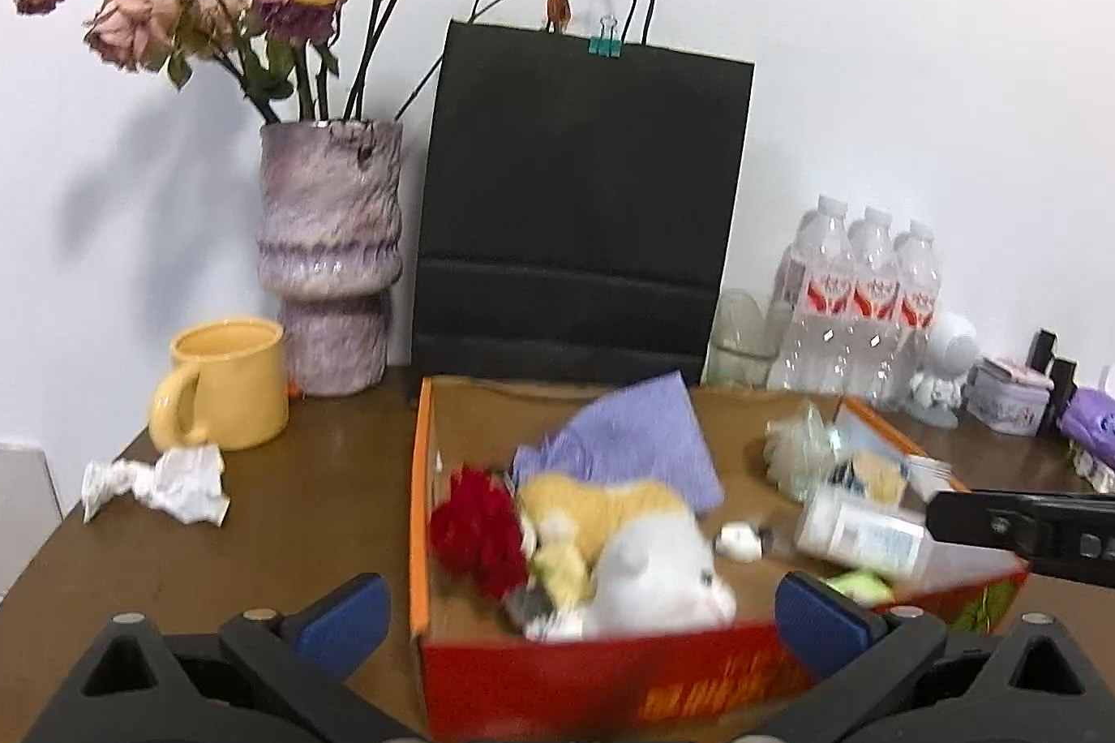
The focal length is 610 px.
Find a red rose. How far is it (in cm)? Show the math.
Location: (478, 538)
Edge pixels: (440, 505), (525, 559)
Size in pixels = √((525 − 440)² + (559 − 505)²) = 101 px
Actual size ≈ 4.5 cm
Depth = focal length × actual size / size in pixels = 610 × 4.5 / 101 = 27.2 cm
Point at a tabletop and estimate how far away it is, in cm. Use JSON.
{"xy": [304, 502], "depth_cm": 37.0}
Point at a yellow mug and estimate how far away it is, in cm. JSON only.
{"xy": [223, 392], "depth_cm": 38.8}
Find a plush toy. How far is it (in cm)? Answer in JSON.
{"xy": [651, 571], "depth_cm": 24.8}
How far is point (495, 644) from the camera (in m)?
0.196
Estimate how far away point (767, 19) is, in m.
0.500
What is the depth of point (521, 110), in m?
0.432
